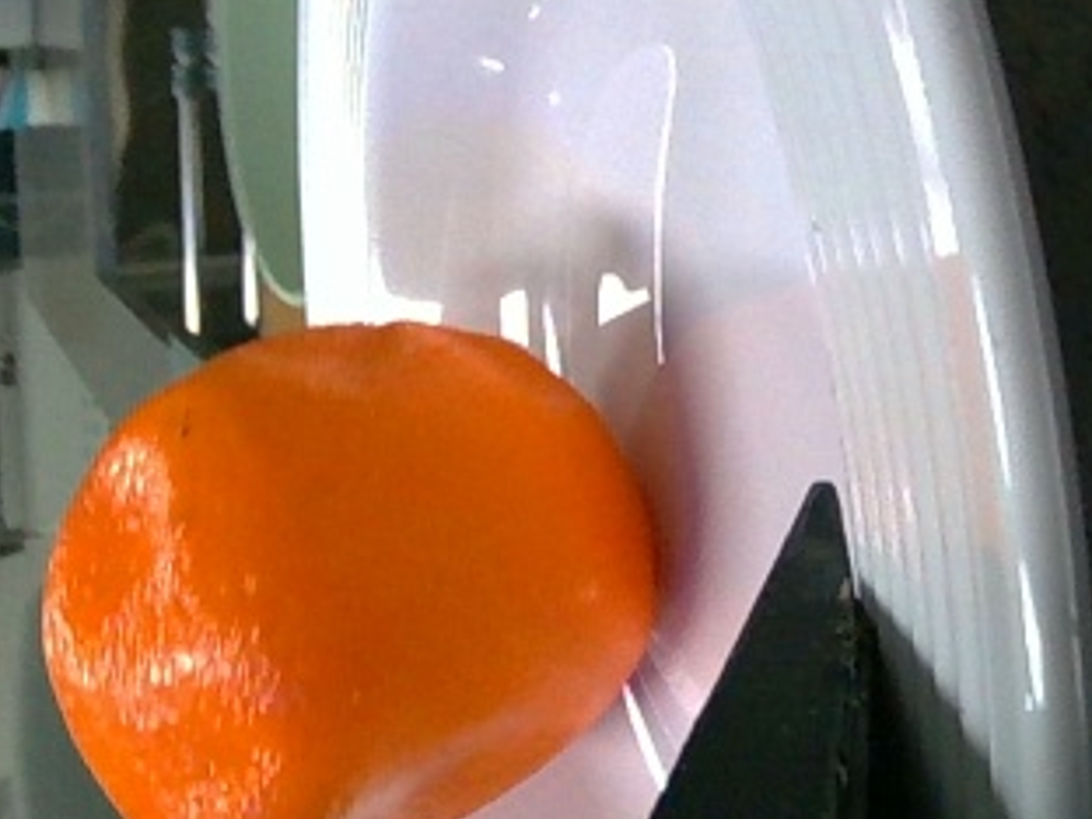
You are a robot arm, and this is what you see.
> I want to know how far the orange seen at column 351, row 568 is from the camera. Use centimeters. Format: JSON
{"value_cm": 14.6}
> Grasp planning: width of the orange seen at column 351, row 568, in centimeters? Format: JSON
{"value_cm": 6.7}
